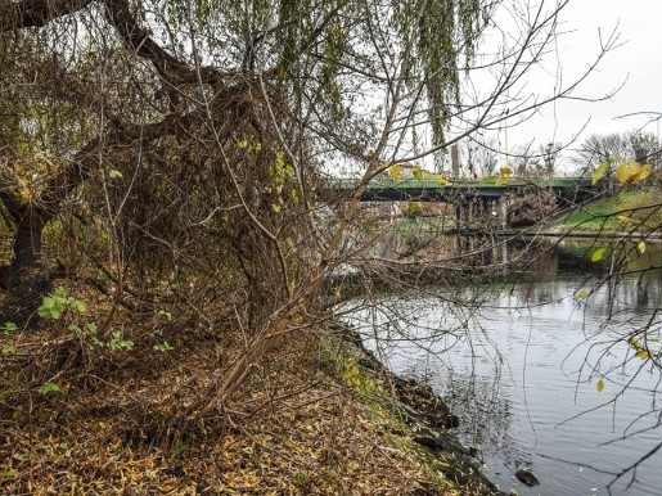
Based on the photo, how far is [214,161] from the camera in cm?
593

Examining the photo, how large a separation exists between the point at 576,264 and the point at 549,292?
20.7ft

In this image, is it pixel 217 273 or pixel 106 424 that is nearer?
pixel 106 424

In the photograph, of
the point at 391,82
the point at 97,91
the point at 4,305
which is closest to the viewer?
the point at 391,82

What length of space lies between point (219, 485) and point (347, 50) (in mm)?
3785

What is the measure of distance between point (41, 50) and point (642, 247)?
5.15 metres

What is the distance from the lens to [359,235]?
5.86 meters

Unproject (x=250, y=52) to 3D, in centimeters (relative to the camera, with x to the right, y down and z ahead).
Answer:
(-62, -151, 502)

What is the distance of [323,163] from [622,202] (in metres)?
3.41

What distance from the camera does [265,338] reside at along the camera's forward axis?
14.3ft

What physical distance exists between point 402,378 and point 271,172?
520 centimetres

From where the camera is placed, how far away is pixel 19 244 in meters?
7.01

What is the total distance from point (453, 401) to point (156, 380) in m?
5.12

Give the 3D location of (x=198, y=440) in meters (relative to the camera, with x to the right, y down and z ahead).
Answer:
(-1.00, 1.45, 4.93)

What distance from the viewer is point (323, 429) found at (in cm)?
567

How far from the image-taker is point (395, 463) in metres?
5.33

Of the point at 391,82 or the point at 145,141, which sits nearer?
the point at 391,82

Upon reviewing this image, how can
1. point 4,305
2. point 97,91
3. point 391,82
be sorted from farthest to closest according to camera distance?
1. point 4,305
2. point 97,91
3. point 391,82

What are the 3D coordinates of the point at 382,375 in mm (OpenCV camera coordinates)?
(432, 1073, 5428)

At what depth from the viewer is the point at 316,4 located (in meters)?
5.38

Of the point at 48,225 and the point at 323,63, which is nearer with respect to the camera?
the point at 323,63

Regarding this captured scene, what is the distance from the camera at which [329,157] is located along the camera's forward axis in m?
6.67

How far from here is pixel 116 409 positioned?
5035 mm
